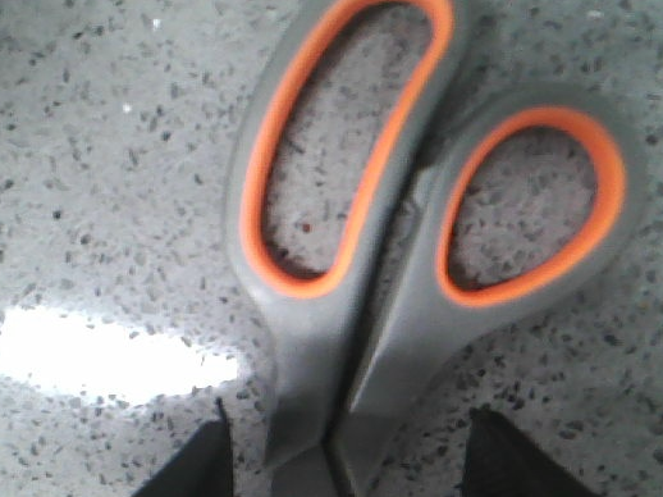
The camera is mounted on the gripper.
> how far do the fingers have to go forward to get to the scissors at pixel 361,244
About 0.020 m
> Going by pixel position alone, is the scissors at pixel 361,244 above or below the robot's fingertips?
Above
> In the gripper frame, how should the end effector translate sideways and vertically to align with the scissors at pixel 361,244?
0.001 m to the right, then 0.037 m up
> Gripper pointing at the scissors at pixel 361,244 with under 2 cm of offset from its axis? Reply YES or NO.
NO
